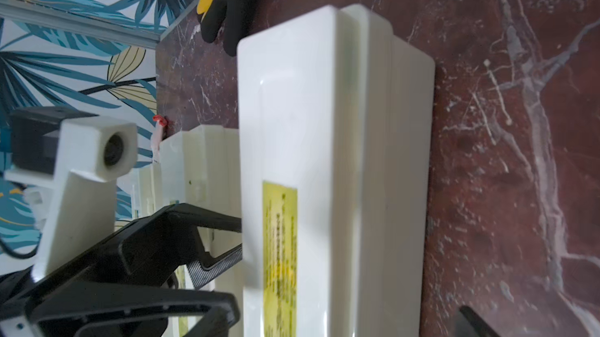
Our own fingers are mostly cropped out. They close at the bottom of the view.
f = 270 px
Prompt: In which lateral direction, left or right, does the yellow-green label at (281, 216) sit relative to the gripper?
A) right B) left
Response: B

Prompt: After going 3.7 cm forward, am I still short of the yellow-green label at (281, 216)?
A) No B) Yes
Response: B

